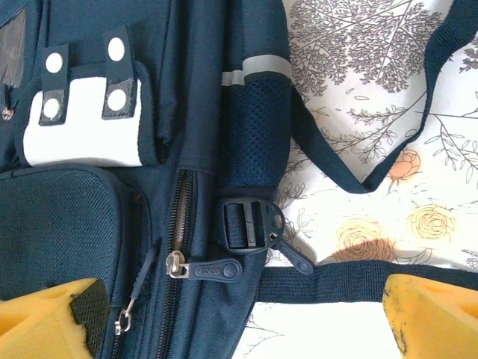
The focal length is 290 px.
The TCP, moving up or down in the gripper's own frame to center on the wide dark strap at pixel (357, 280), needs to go 54 millimetres down.
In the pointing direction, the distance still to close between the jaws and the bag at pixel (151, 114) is 109 millimetres.
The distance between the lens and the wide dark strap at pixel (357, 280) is 169 millimetres.
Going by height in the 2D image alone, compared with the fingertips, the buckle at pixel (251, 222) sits higher.
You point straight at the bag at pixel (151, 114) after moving 55 millimetres left and 33 millimetres up.
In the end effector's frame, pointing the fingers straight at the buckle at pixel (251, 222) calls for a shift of 5 millimetres right and 21 millimetres down.
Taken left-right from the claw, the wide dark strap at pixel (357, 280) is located 67 millimetres right.
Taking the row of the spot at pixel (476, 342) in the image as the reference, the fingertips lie above it.
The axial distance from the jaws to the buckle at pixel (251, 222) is 71 millimetres.
